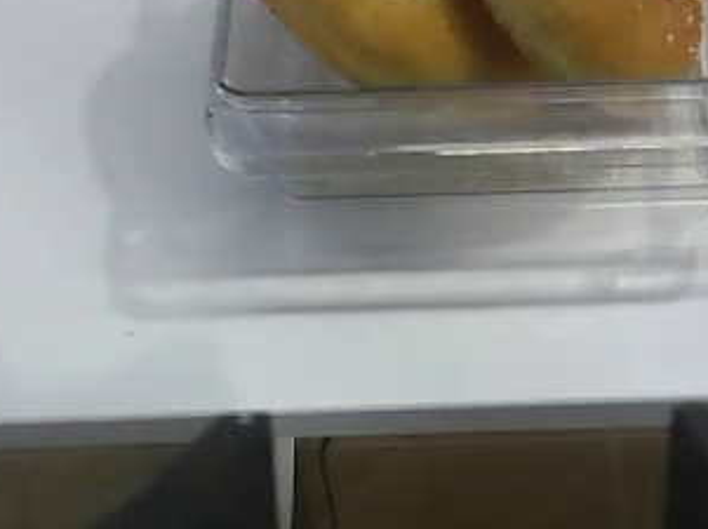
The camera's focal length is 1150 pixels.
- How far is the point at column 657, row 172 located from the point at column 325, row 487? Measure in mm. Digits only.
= 807
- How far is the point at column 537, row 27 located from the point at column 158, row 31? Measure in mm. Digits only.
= 121
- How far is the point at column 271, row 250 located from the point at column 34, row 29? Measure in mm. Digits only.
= 94
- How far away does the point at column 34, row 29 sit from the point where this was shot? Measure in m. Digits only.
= 0.309
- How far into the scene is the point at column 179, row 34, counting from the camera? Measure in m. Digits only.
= 0.303
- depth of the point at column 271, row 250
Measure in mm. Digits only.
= 270
